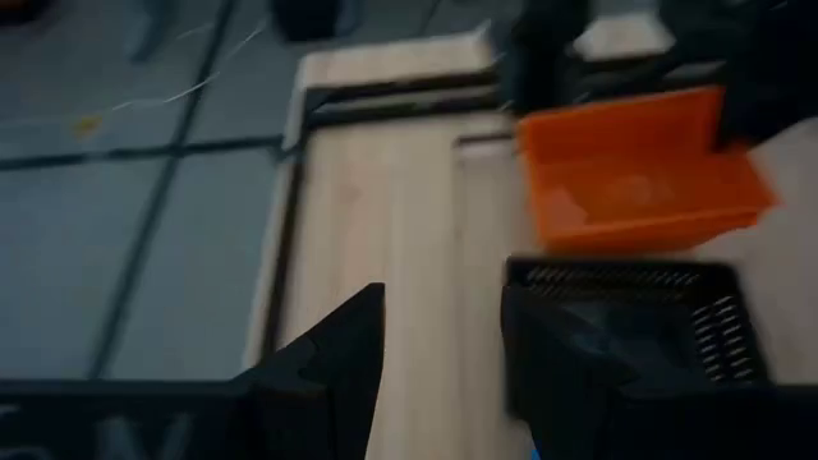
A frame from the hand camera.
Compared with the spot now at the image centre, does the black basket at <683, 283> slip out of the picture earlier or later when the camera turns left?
earlier

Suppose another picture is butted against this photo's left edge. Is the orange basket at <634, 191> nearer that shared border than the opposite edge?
no

